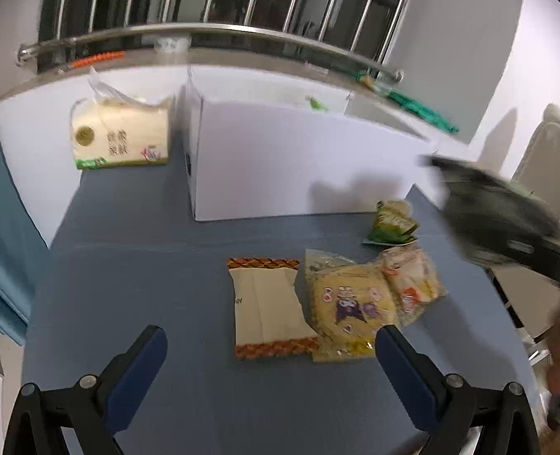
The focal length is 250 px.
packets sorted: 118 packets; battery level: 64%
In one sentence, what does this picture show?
A gripper with dark fingers faces a few small packets on a dark tabletop, with a white bin behind them.
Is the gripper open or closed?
It is open.
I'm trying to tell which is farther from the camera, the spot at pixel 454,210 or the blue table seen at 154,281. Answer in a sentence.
The blue table seen at 154,281 is further.
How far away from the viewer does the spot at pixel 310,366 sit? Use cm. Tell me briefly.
Roughly 15.6 centimeters from the viewpoint.
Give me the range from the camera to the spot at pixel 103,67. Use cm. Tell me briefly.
Around 29.9 centimeters.
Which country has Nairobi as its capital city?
Nairobi is the capital city of Kenya.
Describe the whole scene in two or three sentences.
Several small snack-like packets lie on a dark blue-grey tabletop in front of a large white bin. A curved metal rail runs behind the bin, and a blurry dark shape shows at the right edge. Two dark gripper fingertips reach in from the bottom of the view.
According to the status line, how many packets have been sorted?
The status line says 118 packets have been sorted.
